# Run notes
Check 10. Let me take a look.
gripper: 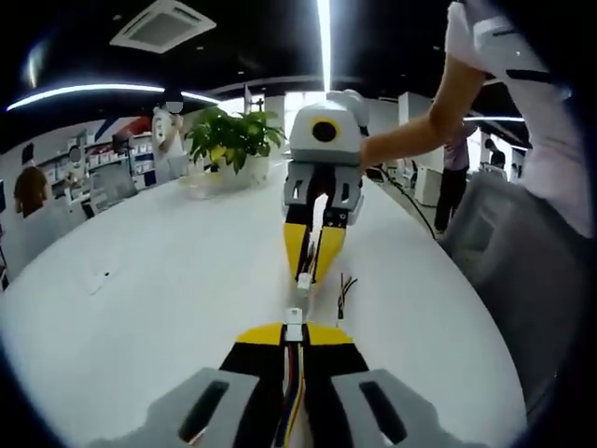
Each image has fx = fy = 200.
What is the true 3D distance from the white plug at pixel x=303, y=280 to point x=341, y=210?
7.4 centimetres
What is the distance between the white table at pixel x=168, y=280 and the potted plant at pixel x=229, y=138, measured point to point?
51.6 centimetres
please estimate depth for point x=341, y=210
18.0 centimetres
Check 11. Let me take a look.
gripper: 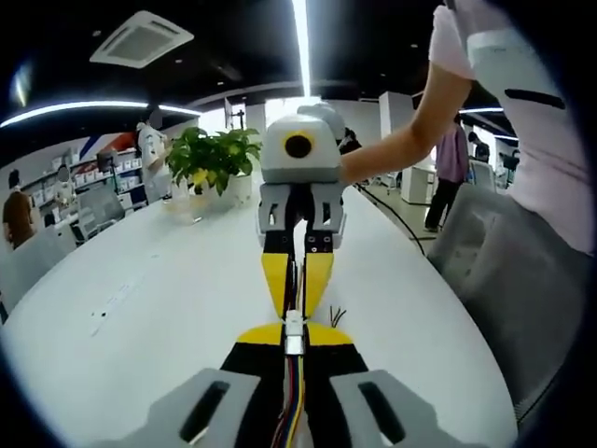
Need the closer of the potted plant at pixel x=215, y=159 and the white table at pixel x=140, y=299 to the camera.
the white table
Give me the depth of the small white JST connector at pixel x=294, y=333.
10.6 centimetres
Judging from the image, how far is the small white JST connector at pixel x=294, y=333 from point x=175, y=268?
34.1 centimetres
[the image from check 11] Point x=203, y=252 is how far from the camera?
40.2 centimetres
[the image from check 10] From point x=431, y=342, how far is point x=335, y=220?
16.0 centimetres
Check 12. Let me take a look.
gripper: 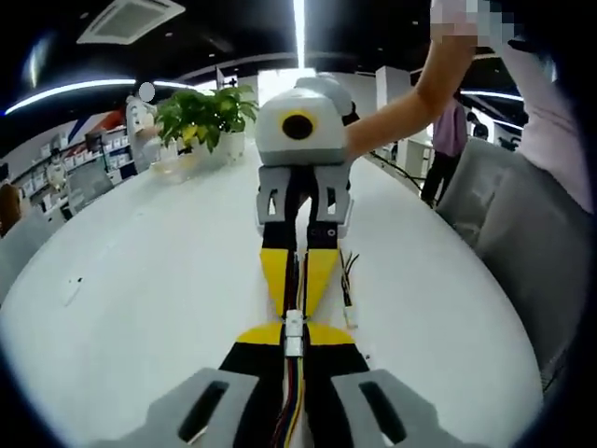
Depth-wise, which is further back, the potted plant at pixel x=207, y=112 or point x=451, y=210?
the potted plant at pixel x=207, y=112
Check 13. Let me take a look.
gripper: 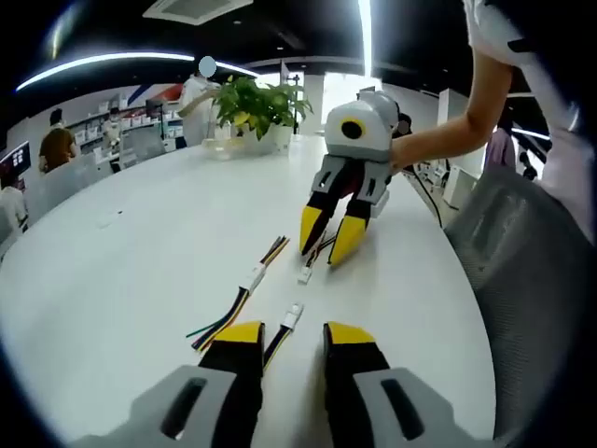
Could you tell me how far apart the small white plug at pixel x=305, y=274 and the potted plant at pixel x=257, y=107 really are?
62.6 centimetres
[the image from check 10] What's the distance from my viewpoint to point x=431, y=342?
14.0 centimetres
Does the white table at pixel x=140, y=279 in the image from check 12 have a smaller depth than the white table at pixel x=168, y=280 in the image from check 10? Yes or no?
yes
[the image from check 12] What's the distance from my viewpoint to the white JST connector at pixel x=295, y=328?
11.3 centimetres
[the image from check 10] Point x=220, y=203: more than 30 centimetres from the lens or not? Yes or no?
yes
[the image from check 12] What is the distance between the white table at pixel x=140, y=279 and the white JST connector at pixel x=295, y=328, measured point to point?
19.6 centimetres
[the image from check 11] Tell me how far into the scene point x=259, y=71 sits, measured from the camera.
339.7 centimetres
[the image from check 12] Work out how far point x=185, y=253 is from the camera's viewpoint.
22.0 centimetres
